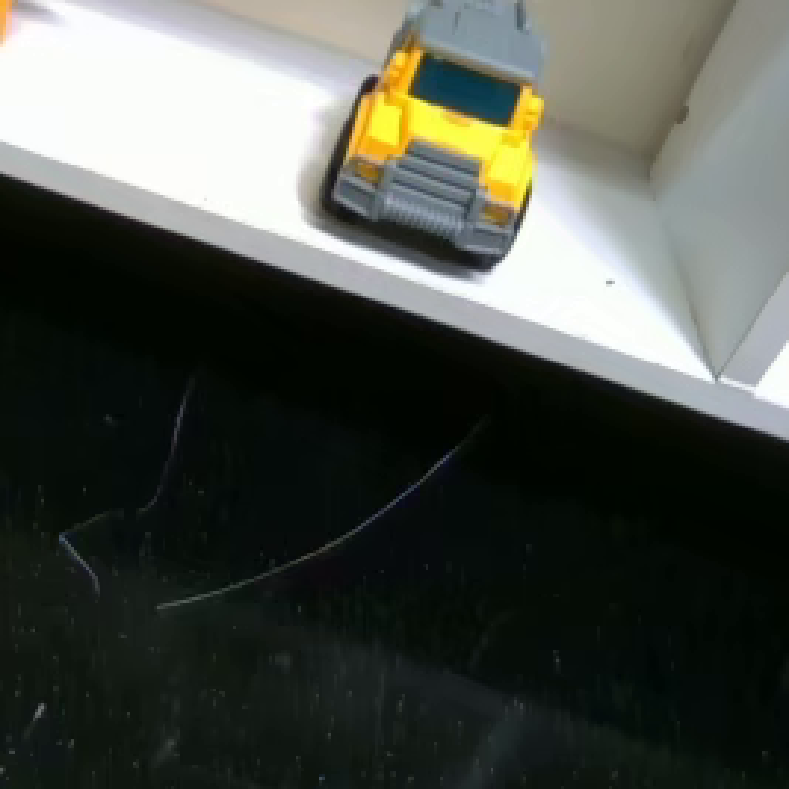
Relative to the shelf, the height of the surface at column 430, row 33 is 6.5 centimeters.
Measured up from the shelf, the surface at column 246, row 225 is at 0.0 centimeters.
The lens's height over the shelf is 14.7 centimeters.
